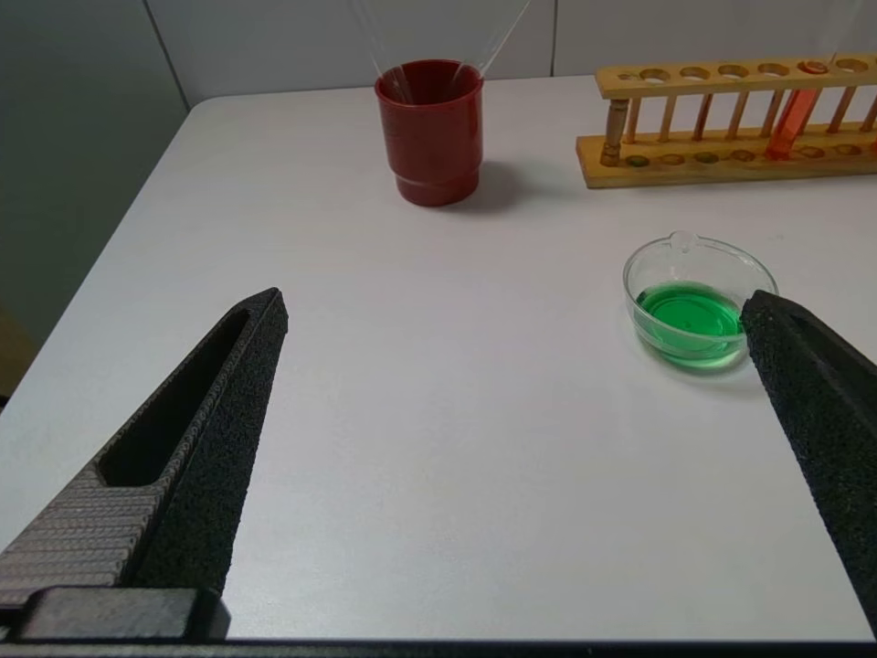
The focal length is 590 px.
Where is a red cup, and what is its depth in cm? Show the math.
Pixel: (429, 128)
Endpoints: (429, 59), (429, 206)
Apparent size = 206 - 59 = 147 px
Physical size ~ 11.7 cm
Distance = focal length * physical size / apparent size = 590 * 11.7 / 147 = 47.0 cm
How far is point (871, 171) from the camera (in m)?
0.486
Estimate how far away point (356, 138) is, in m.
0.560
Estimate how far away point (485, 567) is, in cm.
28.3
